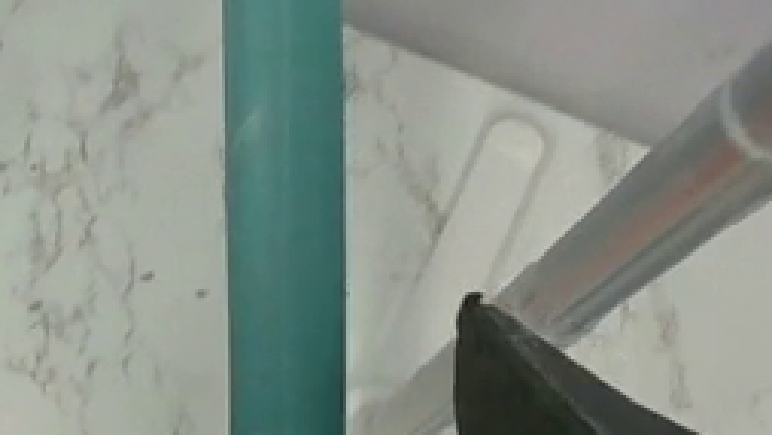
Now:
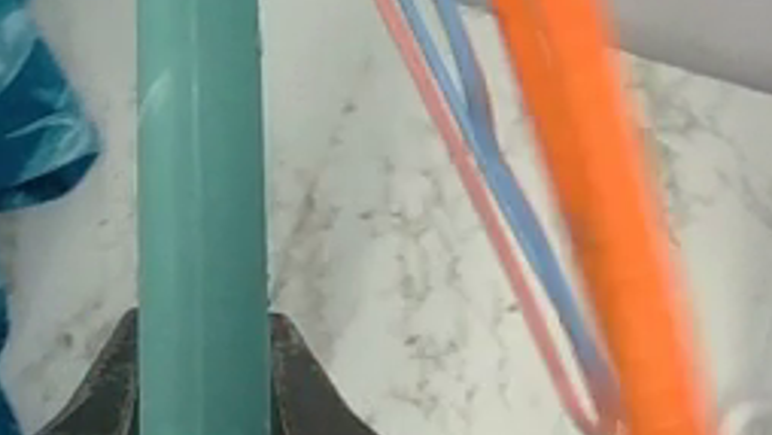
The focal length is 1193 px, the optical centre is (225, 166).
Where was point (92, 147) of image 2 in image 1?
out of view
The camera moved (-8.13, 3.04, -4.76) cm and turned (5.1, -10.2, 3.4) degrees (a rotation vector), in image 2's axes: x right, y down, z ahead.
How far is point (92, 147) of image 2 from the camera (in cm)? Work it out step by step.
Match in image 1: out of view, so can't triangulate
Estimated depth: about 65.0 cm
